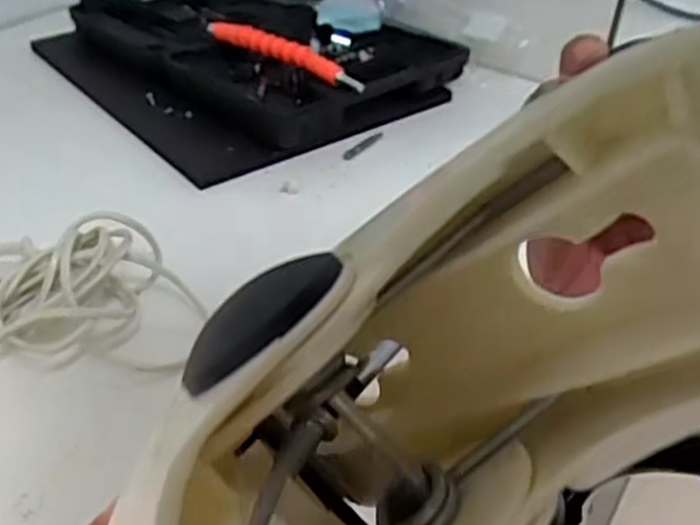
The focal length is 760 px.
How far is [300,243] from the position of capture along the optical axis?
56.8cm

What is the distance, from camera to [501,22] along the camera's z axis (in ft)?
2.22

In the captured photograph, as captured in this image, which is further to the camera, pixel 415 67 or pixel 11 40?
pixel 11 40

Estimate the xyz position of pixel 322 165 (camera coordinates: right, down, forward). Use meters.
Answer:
(-0.022, -0.072, 0.577)

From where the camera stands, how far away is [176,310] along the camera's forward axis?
430mm

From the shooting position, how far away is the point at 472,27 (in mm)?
689

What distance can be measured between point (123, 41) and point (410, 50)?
0.839 feet

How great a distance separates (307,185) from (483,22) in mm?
247

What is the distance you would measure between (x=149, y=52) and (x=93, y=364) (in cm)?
34.6

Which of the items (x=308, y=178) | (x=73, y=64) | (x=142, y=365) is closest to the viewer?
(x=142, y=365)

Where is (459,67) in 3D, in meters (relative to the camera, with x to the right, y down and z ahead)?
(0.090, -0.163, 0.667)

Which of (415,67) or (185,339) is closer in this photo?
(185,339)

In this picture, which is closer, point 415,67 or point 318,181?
point 318,181

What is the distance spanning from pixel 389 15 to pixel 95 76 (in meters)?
0.27

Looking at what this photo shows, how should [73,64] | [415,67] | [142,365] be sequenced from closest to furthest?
[142,365]
[415,67]
[73,64]

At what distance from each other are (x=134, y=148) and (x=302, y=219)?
159 millimetres

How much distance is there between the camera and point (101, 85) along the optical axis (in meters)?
0.66

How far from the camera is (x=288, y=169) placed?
556 mm

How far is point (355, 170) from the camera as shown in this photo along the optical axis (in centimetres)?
57.9

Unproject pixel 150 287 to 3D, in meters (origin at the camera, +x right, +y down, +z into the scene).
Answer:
(-0.119, 0.015, 0.443)

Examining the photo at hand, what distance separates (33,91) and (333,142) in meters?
0.30

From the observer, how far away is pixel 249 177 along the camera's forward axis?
0.55m

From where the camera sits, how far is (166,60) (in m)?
0.64
